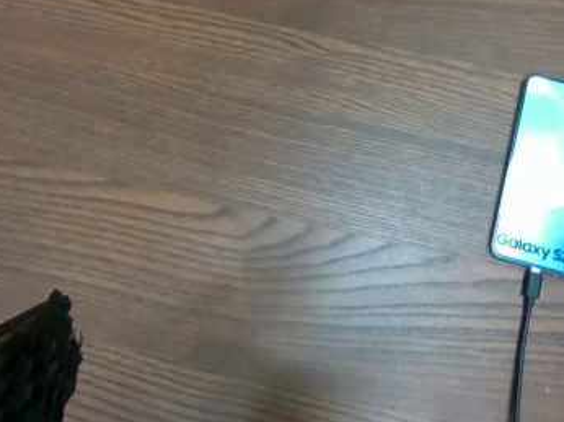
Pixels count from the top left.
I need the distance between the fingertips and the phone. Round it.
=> 39 centimeters.
